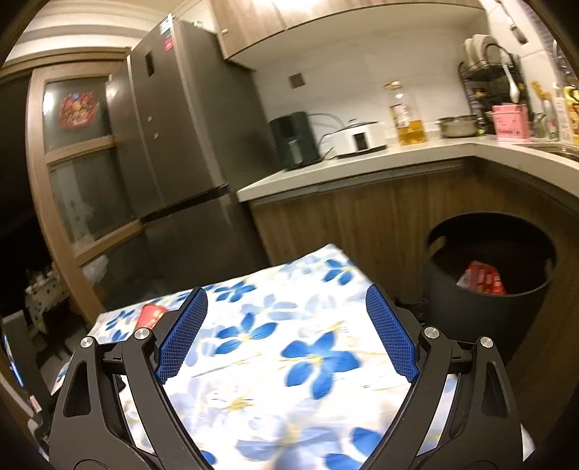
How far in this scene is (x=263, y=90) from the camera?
48.43 inches

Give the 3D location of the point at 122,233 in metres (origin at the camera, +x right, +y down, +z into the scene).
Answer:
(-0.982, 0.017, 1.054)

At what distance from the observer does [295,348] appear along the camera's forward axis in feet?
0.853

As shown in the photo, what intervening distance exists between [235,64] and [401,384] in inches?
58.37

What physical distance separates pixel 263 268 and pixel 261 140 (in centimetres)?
72.0

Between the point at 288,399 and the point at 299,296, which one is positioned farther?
the point at 299,296

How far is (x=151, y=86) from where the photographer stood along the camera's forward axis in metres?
0.717

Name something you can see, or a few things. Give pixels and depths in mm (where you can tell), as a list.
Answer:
- red wrapper (481,278)
- counter (362,163): 717 mm
- white cooker (356,139): 897 mm
- grey fridge (174,145): 804 mm
- red can (150,315): 322 mm
- black appliance (293,139): 1061 mm

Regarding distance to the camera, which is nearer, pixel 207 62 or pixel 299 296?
pixel 299 296

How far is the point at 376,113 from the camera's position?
3.512 feet

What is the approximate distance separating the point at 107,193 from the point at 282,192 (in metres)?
1.120

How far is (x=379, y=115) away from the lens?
1.068 meters

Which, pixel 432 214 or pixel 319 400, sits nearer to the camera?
pixel 319 400

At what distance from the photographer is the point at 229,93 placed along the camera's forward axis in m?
0.949

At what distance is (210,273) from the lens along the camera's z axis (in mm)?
1042

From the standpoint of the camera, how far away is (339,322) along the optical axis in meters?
0.292

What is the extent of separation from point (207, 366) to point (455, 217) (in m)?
0.458

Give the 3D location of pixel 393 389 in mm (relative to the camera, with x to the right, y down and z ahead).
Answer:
(110, 164, 161)
